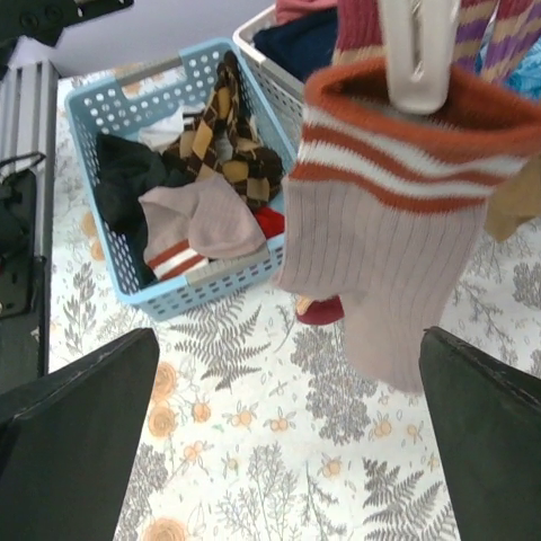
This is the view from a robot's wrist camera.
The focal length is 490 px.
Using clock directions with 12 straight ahead, is the dangling white clip at pixel (415, 62) nearer 3 o'clock or 9 o'clock for someone behind the camera facing the same way?
=> 3 o'clock.
The dangling white clip at pixel (415, 62) would end up on which side, left or right, if the picture were turned through 360°?
=> Right.
